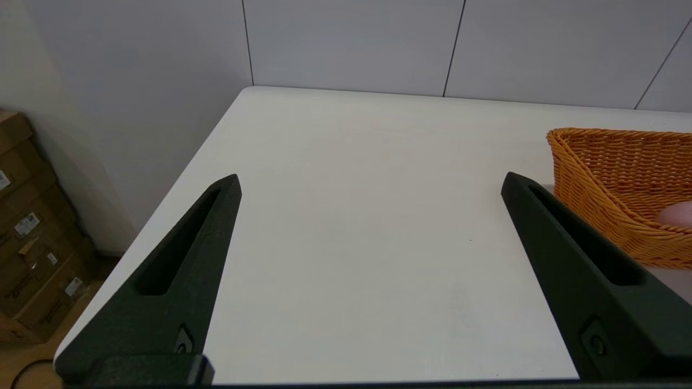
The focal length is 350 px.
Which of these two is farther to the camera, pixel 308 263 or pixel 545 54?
pixel 545 54

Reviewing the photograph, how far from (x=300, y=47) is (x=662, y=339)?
670mm

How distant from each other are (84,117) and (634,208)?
1002mm

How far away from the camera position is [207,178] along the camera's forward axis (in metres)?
0.459

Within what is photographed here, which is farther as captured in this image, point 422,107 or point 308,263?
point 422,107

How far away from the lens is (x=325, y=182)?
469 millimetres

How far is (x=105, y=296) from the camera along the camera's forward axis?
309 millimetres

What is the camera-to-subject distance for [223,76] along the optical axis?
2.212 feet

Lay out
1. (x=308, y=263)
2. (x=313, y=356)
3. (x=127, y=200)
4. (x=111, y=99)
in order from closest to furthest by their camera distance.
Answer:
(x=313, y=356) → (x=308, y=263) → (x=111, y=99) → (x=127, y=200)

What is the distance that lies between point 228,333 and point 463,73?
61.4 cm

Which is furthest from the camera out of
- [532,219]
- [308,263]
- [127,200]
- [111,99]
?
[127,200]

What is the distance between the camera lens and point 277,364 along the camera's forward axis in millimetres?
284

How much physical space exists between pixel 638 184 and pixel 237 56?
681 mm

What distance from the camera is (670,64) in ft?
2.181

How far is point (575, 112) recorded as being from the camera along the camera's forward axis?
2.310 ft

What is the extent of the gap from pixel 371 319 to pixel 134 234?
0.936 metres

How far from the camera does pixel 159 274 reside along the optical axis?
82 mm

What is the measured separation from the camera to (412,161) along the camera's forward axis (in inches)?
20.62

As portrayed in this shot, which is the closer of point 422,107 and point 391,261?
point 391,261

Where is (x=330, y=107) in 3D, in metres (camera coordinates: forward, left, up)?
(0.638, 0.038, 0.167)

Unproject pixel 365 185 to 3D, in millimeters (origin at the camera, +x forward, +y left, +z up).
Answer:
(472, -20, 18)

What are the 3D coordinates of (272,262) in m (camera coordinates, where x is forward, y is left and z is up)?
(0.363, 0.082, -0.066)

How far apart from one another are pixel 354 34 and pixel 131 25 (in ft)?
1.294
